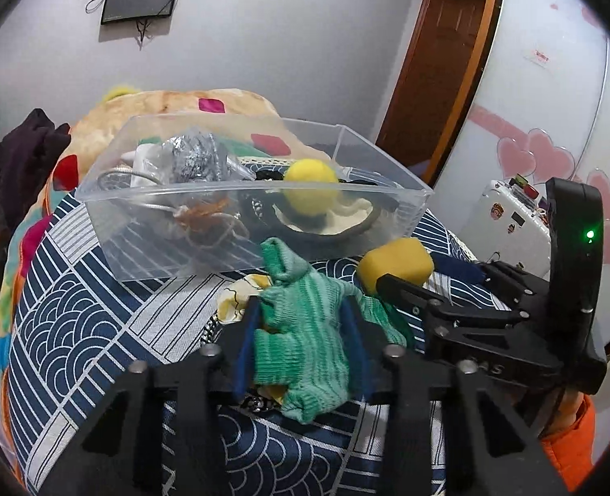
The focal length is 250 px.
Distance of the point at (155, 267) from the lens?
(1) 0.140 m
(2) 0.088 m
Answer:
1
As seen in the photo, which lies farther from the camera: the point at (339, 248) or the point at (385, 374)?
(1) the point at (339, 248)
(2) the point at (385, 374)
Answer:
1
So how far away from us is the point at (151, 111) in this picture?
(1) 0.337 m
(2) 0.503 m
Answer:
2
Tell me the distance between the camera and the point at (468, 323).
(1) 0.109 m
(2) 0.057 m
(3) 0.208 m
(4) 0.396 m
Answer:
1
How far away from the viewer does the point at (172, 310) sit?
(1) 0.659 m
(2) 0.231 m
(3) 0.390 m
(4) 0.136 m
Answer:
4
